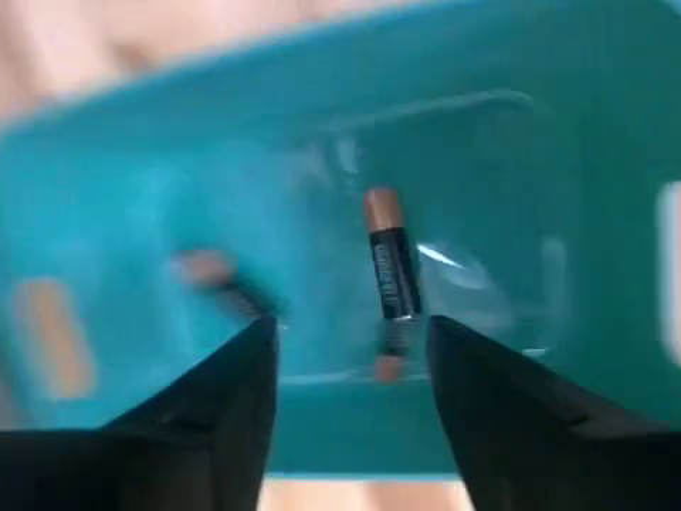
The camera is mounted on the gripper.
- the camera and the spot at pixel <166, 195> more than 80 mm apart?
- yes
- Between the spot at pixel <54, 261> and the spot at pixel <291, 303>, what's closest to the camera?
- the spot at pixel <54, 261>
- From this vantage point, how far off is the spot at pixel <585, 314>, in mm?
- 181 mm
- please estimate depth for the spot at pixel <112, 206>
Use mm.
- 188 mm
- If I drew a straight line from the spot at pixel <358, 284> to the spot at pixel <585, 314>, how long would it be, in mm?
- 88 mm
